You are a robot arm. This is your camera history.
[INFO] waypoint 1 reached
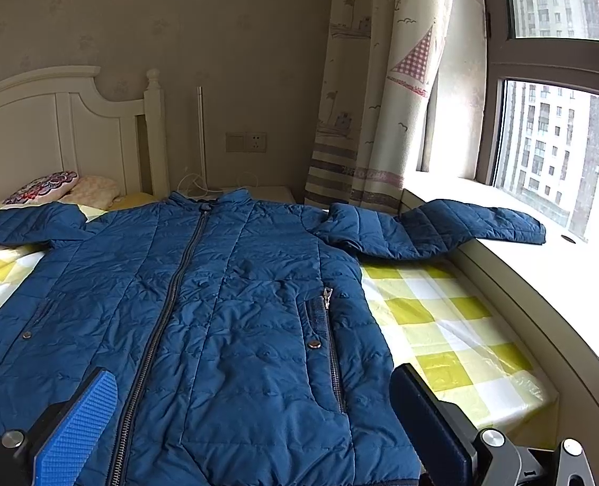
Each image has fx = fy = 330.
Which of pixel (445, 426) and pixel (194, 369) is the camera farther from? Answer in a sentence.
In this photo, of pixel (445, 426) and pixel (194, 369), the more distant one is pixel (194, 369).
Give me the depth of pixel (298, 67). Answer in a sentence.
Seen from the camera, pixel (298, 67) lies at a depth of 1.264 meters.
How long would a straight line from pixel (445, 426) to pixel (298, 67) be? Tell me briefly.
Going straight from pixel (445, 426) to pixel (298, 67) covers 1.440 meters.
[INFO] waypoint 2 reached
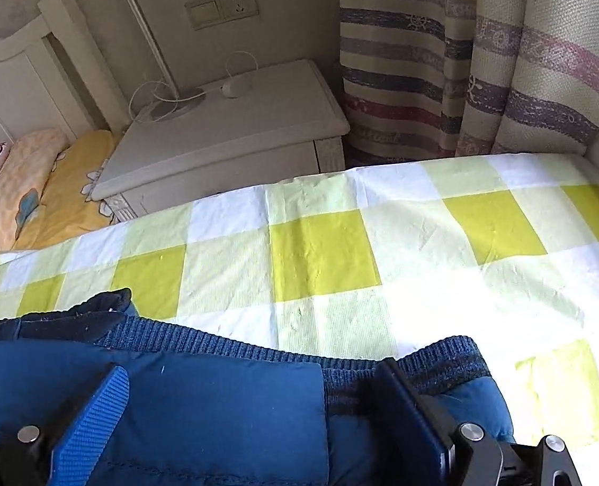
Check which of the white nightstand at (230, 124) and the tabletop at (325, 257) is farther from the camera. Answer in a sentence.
Of the pair the white nightstand at (230, 124) and the tabletop at (325, 257), the one farther out is the white nightstand.
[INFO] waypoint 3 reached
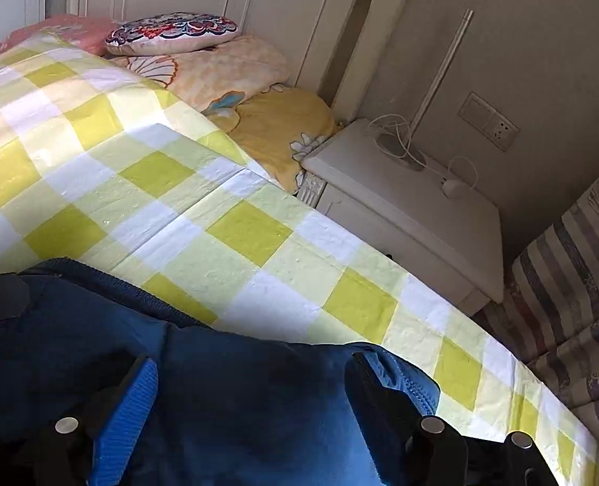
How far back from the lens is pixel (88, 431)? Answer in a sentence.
From where the picture was taken, pixel (88, 431) is about 0.059 meters away.
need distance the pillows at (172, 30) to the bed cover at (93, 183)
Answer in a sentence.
The distance of the pillows at (172, 30) from the bed cover at (93, 183) is about 0.636 meters.
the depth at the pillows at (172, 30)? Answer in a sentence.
Seen from the camera, the pillows at (172, 30) lie at a depth of 0.654 meters.
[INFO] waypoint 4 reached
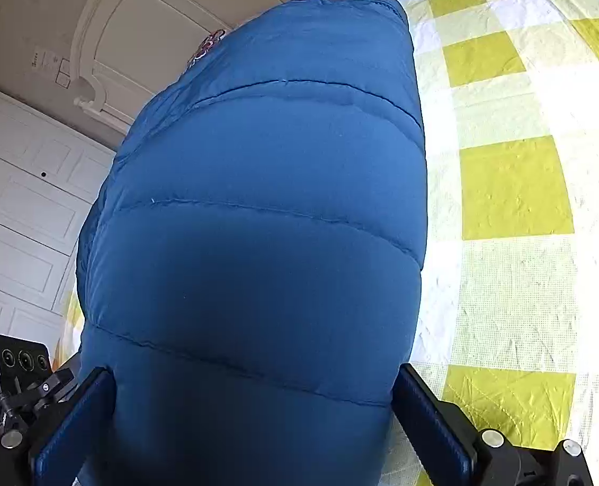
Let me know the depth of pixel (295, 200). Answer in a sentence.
Relative to the camera, pixel (295, 200) sits at a depth of 0.107 meters.
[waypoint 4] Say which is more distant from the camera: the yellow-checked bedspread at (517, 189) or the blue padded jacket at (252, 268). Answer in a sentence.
Of the yellow-checked bedspread at (517, 189) and the blue padded jacket at (252, 268), the one sitting further away is the yellow-checked bedspread.
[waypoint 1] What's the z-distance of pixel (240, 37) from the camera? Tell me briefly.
The range from the camera to pixel (240, 37) is 1.175 meters.
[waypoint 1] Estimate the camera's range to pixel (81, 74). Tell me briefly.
Pixel (81, 74) appears at a camera distance of 1.059 meters.
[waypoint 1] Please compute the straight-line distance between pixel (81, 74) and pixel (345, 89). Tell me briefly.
As the crow flies, pixel (81, 74) to pixel (345, 89) is 1.111 meters.
